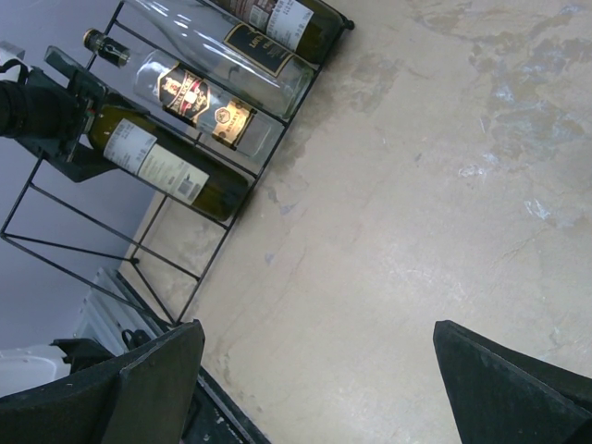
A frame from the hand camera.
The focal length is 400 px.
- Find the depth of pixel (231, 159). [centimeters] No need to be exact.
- 59 cm
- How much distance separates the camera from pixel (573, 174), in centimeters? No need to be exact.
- 34 cm
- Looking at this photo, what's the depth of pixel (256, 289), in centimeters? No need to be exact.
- 54 cm
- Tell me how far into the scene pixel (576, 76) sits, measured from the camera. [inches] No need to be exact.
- 14 in
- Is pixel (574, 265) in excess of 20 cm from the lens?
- Yes
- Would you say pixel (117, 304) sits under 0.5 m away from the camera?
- No
